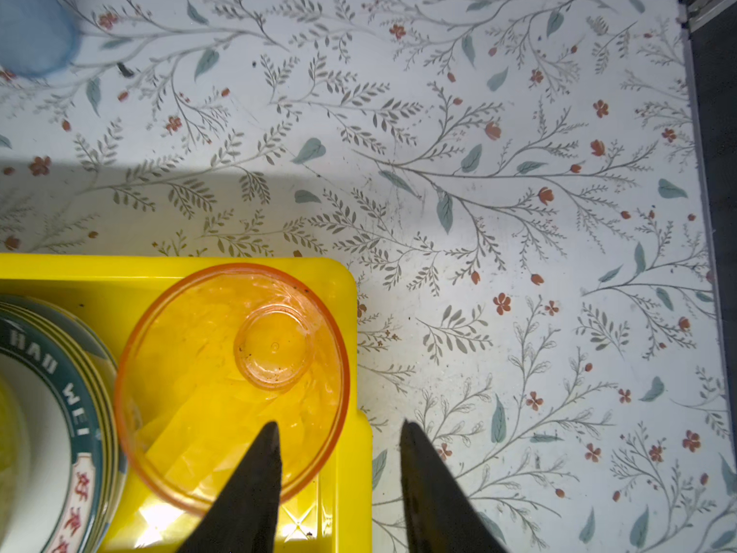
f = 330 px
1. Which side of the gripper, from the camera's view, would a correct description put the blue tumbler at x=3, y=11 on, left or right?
left
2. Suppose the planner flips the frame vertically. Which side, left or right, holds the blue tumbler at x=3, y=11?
left
